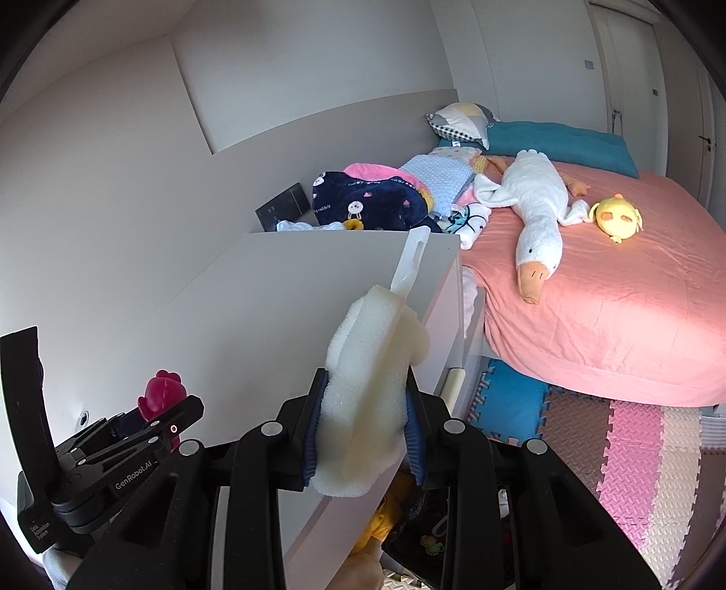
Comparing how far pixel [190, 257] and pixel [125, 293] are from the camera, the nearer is pixel [125, 293].
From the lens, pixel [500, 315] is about 741 mm away.
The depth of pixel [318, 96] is 705 mm.
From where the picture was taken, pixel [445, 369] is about 572 mm away.
